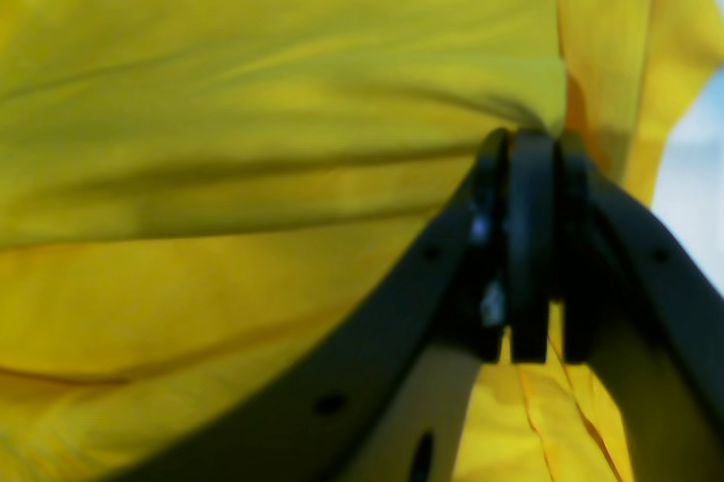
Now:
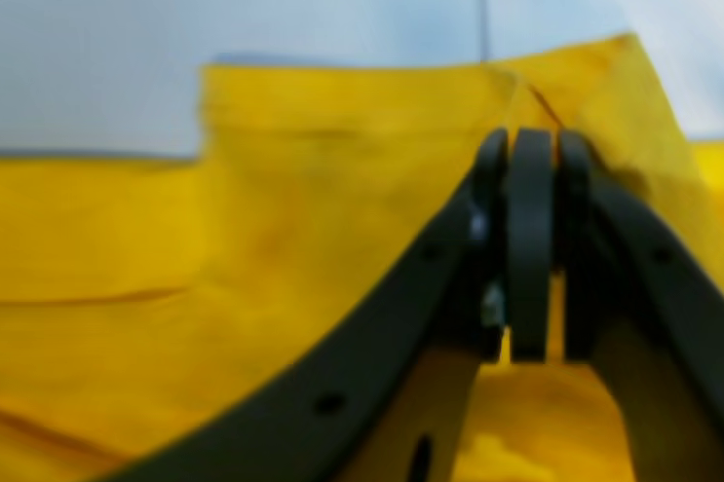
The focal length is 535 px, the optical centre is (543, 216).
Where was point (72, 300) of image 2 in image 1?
out of view
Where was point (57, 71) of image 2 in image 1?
out of view
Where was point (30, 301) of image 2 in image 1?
out of view
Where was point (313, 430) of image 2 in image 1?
on the gripper
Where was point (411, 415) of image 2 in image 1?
on the gripper
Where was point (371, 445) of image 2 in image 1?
on the gripper
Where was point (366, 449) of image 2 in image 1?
on the gripper
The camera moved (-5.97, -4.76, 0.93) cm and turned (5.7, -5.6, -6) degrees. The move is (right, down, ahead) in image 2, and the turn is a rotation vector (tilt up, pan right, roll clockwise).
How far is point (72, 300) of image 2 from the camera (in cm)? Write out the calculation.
Match in image 1: out of view, so can't triangulate
Depth: about 17.2 cm
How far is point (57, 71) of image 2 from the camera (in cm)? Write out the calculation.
Match in image 1: out of view, so can't triangulate
Depth: about 19.1 cm
